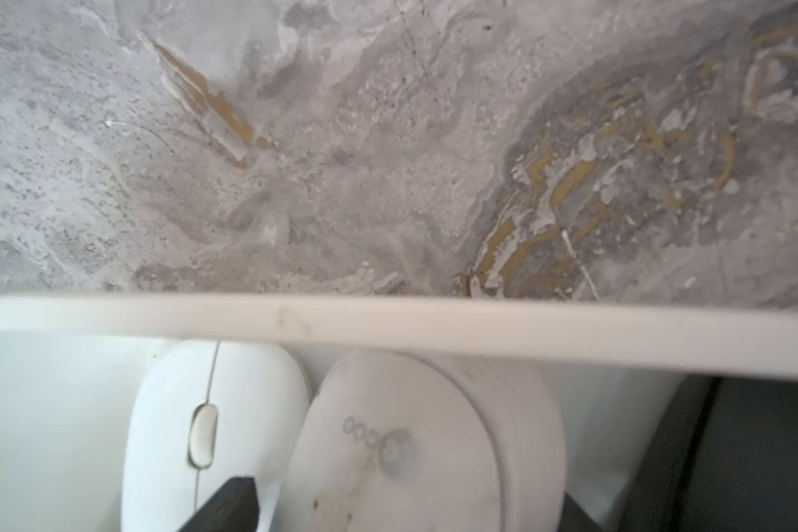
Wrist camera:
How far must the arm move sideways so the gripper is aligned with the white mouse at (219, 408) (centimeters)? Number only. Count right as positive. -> -4.9
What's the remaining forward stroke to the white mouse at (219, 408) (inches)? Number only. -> 0.6
